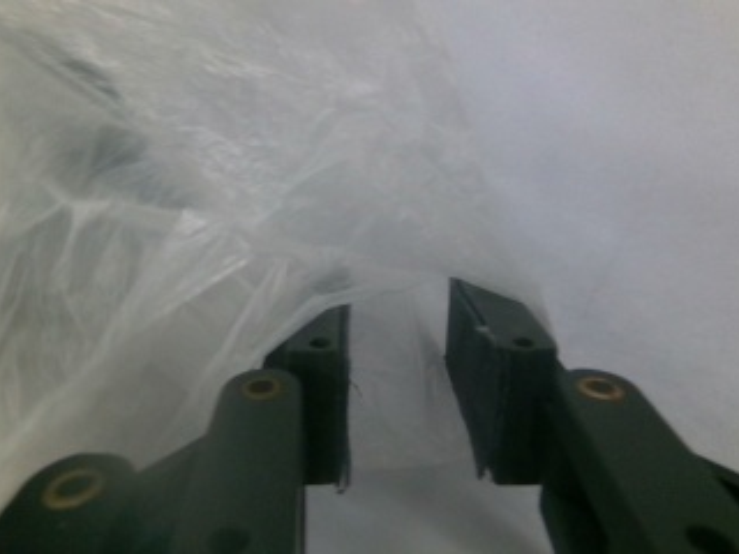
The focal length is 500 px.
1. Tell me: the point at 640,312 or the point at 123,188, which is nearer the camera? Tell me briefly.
Closer: the point at 640,312
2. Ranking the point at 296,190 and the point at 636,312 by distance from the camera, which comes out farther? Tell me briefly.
It would be the point at 296,190.
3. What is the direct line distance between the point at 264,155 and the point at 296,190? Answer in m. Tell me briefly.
It comes to 0.018 metres.
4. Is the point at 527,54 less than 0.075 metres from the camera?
no
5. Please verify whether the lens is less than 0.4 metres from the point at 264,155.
yes
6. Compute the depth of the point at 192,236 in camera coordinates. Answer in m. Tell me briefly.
I'd say 0.146 metres.
